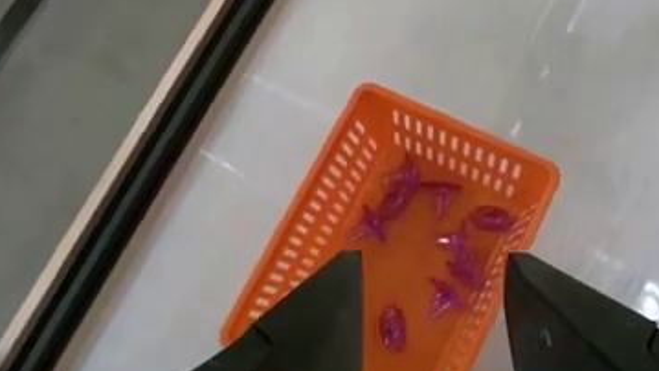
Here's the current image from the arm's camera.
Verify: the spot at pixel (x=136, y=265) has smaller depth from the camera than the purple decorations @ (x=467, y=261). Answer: No.
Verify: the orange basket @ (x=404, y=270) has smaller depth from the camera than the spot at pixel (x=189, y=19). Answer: Yes.
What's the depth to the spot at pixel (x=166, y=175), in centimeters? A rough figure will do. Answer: Approx. 39 cm.
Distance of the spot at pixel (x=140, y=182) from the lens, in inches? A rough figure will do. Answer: Approx. 15 in.
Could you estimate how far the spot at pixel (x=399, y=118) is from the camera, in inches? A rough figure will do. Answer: Approx. 13 in.
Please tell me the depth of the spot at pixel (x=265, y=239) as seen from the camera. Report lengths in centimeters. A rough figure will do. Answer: Approx. 36 cm.
